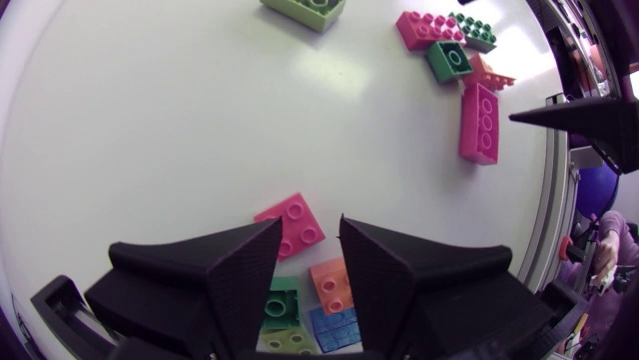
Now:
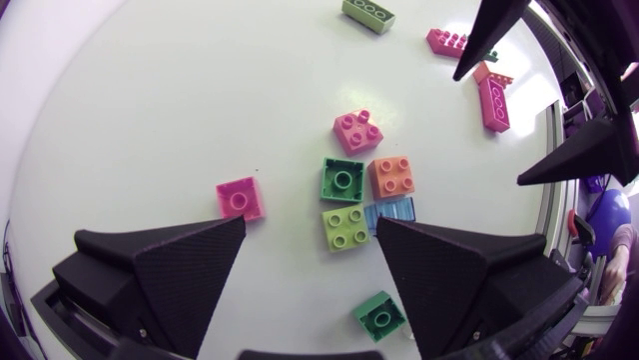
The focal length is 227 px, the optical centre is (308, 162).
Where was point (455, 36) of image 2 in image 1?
[440, 20]
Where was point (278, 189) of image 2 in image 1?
hidden
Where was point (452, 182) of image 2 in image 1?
hidden
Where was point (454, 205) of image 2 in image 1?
hidden
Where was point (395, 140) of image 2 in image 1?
hidden
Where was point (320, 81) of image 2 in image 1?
[231, 143]
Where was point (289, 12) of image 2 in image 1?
[186, 21]
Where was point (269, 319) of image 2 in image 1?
out of view
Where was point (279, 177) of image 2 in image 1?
hidden
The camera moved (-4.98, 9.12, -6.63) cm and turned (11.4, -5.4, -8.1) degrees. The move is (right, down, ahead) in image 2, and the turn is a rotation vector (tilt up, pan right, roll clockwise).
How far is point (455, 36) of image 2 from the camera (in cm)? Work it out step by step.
Match in image 1: (440, 20)
Lens distortion: too large to triangulate
Depth ≈ 22.4 cm
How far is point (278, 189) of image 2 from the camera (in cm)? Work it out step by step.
Match in image 1: hidden, so can't triangulate
Depth ≈ 18.7 cm
